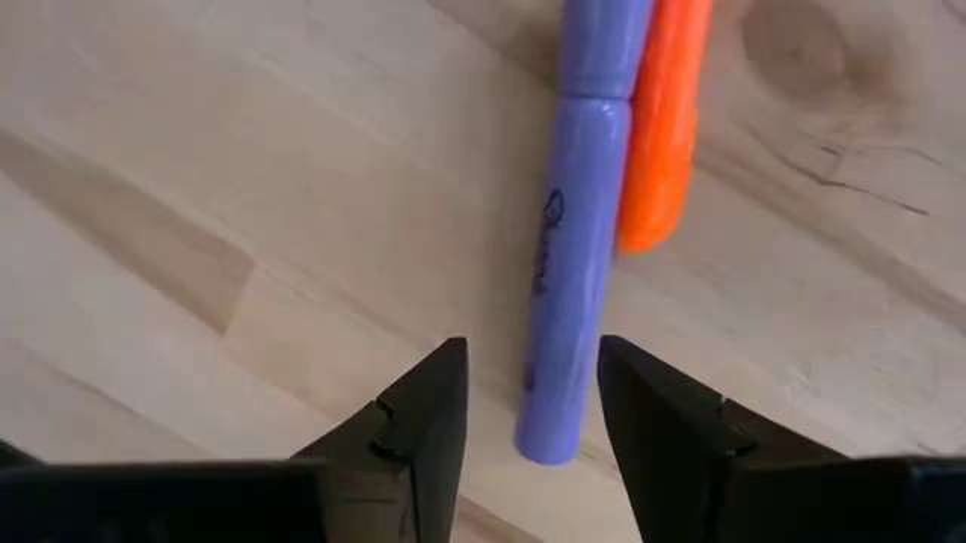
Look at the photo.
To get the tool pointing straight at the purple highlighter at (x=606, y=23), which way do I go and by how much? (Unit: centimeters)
Right by 1.1 cm; up by 6.7 cm.
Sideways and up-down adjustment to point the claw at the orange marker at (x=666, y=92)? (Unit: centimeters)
Right by 2.5 cm; up by 5.5 cm.
